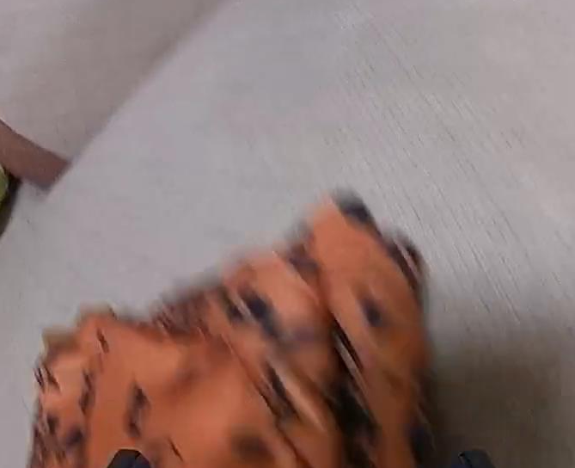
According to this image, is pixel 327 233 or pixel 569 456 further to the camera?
pixel 327 233

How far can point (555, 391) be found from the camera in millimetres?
159

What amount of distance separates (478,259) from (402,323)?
4.3 centimetres

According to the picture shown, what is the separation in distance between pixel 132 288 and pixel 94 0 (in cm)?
32.0

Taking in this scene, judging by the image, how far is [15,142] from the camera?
60.8cm

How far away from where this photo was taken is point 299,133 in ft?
1.030

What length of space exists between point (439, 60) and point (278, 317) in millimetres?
159

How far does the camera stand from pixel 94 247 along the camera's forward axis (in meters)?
0.462

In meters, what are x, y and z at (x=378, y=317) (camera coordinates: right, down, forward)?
(0.032, 0.029, 0.186)

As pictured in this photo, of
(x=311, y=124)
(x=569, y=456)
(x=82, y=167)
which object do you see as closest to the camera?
(x=569, y=456)

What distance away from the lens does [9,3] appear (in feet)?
1.696

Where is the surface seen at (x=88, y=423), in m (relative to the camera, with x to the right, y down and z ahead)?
(-0.108, 0.099, 0.261)

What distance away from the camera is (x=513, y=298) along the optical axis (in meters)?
0.185

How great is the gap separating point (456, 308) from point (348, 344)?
0.047 m

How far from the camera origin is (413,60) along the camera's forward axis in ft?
0.893

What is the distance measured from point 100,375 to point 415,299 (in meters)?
0.176

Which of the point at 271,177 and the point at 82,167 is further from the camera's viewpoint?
the point at 82,167

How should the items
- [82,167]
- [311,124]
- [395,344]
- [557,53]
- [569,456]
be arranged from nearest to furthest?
[569,456] → [395,344] → [557,53] → [311,124] → [82,167]

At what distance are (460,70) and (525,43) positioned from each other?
0.119 ft

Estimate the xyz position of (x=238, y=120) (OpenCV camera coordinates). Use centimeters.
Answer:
(-3.4, -8.0, 37.1)

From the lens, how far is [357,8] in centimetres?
32.5

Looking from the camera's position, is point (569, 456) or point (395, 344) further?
point (395, 344)

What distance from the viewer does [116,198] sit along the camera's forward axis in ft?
1.538
